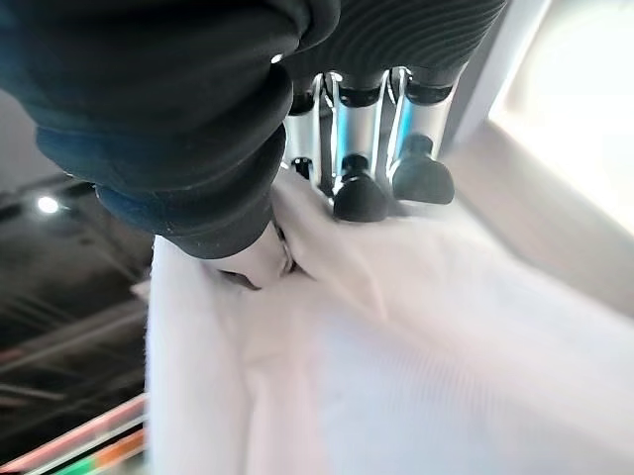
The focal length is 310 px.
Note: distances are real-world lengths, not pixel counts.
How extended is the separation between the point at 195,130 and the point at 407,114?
95 mm

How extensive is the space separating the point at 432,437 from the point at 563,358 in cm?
5.7

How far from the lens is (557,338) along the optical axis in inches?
4.45

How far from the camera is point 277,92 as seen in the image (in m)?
0.066

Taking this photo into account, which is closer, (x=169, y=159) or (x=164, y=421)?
(x=169, y=159)

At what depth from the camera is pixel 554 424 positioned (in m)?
0.100

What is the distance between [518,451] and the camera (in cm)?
9.6

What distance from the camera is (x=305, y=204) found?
11.7cm

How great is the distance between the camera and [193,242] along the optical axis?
0.278 feet

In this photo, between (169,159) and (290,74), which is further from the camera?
(290,74)

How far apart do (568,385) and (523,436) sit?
0.082ft

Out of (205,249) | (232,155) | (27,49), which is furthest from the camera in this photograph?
(205,249)

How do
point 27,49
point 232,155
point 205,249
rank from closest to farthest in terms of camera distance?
point 27,49
point 232,155
point 205,249

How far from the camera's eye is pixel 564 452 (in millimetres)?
96

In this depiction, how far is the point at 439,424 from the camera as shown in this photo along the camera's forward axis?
0.098 meters

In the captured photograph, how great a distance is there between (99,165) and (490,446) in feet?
0.420

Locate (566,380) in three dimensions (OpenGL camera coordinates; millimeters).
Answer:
(91, -44, -106)

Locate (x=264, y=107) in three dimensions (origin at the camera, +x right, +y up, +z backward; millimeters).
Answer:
(-7, 30, -63)

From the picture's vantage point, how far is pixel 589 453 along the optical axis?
9.3cm

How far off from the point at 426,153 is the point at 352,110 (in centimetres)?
3.8

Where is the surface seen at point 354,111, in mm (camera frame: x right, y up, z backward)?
(20, 53, -116)

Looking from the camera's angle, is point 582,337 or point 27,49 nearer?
point 27,49
